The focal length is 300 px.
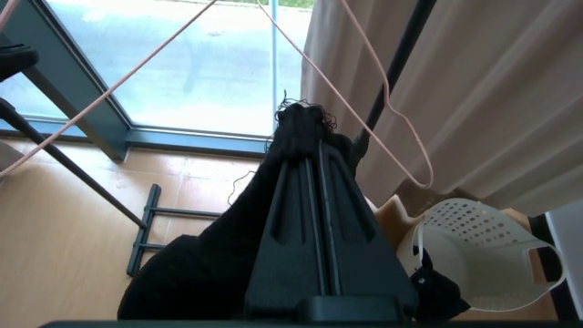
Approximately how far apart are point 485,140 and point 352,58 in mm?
459

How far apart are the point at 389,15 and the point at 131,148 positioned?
1.363 metres

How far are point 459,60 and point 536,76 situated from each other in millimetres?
163

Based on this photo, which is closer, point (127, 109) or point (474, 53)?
point (474, 53)

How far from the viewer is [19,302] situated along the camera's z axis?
1122 mm

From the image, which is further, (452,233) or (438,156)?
(452,233)

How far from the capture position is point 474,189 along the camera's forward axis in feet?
3.483

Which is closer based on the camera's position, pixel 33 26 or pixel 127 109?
pixel 33 26

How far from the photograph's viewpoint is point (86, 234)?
4.139 ft

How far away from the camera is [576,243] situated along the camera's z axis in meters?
1.163

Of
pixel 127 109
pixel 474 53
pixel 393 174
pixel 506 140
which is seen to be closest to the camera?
pixel 474 53

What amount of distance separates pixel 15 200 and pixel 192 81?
3.234ft

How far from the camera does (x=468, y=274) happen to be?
4.027 ft

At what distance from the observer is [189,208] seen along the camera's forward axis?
134.3cm

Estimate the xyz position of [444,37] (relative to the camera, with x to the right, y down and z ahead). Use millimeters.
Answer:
(318, -255, 586)

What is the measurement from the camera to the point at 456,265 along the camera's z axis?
4.132 ft

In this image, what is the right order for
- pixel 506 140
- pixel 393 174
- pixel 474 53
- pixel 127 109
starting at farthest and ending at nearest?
pixel 127 109, pixel 393 174, pixel 506 140, pixel 474 53

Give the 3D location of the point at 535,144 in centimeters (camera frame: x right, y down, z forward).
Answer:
(67.8, -5.3, 78.9)

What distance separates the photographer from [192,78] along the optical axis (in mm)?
1229

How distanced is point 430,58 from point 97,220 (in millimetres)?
1418

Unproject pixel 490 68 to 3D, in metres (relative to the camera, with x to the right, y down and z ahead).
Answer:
(0.433, -0.203, 0.616)

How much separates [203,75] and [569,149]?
1.265m

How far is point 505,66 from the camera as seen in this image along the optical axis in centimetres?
59.8
